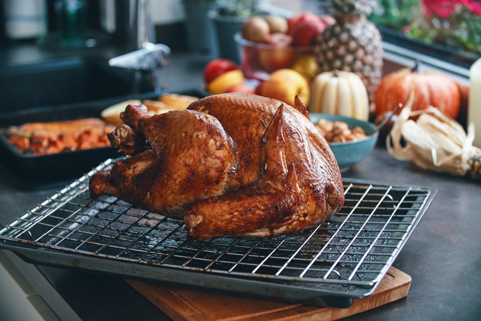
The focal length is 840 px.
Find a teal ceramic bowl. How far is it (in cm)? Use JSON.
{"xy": [350, 147], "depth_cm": 150.2}
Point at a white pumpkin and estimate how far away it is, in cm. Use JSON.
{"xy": [339, 95], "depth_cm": 169.1}
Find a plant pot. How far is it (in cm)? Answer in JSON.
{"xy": [227, 34], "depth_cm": 218.7}
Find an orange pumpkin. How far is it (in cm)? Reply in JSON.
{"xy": [422, 89], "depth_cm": 172.0}
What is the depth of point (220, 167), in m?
1.22
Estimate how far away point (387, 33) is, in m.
2.17
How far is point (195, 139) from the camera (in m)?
1.22
